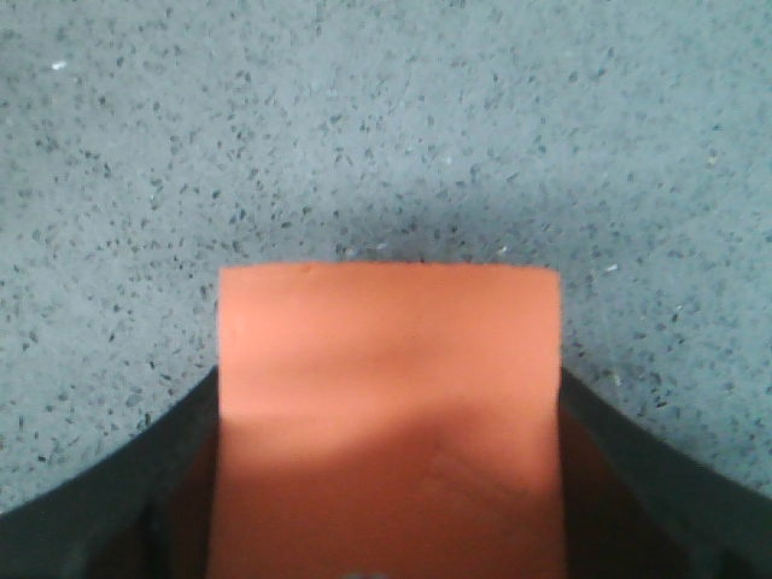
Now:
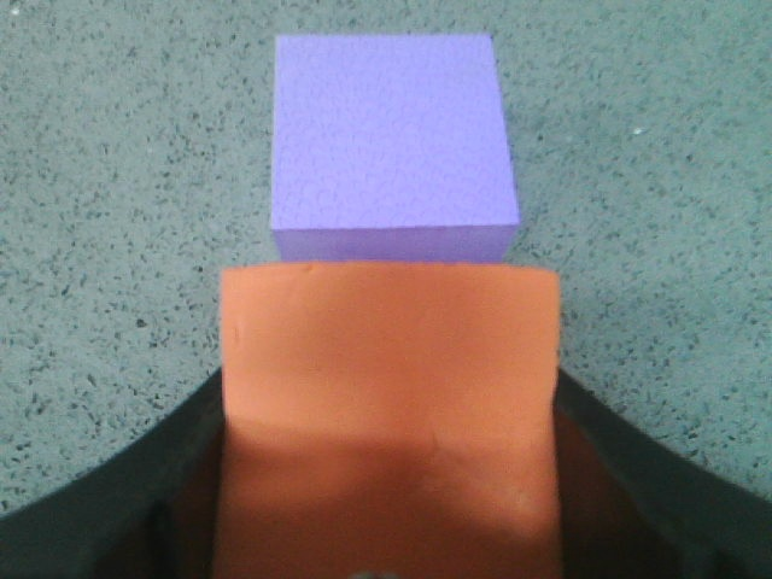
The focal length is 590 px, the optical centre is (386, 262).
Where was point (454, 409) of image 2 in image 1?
moved
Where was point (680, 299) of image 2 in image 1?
[35, 286]
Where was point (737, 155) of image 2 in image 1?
[169, 96]
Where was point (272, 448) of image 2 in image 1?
moved
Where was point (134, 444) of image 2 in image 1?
on the gripper
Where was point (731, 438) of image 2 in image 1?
[43, 458]
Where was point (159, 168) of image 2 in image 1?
out of view
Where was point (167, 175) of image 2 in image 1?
out of view
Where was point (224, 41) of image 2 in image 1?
out of view
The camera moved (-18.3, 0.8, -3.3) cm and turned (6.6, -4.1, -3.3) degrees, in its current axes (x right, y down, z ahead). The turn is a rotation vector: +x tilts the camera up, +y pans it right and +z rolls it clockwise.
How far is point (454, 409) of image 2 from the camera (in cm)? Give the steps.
Match in image 1: it moved, so can't triangulate
Depth ≈ 9.6 cm
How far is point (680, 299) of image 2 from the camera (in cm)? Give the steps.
Match in image 1: (35, 286)
Lens distortion: small
With the camera's turn undone = (35, 286) rotated by (-6.6, 4.1, 3.3) degrees = (84, 334)
Shift in x = 84 − 680 = -596 px
Pixels from centre = 84 − 386 = -302 px
Depth = (focal length × move right − pixels from centre × move ahead) ÷ shift = (590 × (-18.3) − (-302) × (-3.3)) ÷ (-596) = (-10797 − 996.6) ÷ (-596) = -11793.6 ÷ (-596) = 19.8 cm
